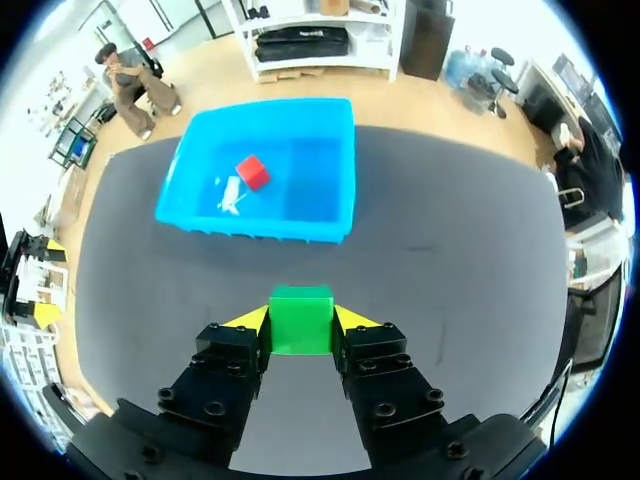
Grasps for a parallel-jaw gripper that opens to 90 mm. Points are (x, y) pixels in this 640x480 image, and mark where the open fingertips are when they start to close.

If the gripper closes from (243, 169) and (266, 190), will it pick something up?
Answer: Yes

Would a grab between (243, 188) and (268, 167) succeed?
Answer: Yes

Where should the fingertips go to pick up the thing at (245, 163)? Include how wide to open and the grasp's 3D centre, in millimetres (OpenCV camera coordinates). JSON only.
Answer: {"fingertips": [[240, 189], [271, 166]], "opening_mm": 52, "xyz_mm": [-70, -75, 272]}

